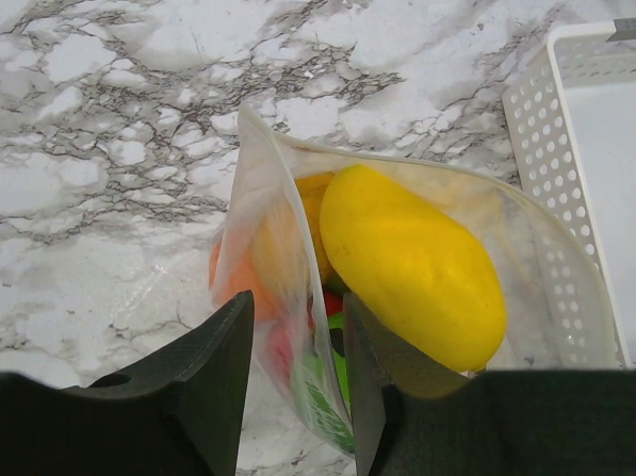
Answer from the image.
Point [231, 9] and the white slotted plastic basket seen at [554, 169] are 12.6 inches apart.
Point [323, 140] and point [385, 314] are 8.7 inches apart.
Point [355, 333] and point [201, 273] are 10.3 inches apart.
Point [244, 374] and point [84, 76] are 13.8 inches apart.
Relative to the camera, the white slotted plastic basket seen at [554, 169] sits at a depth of 13.6 inches.
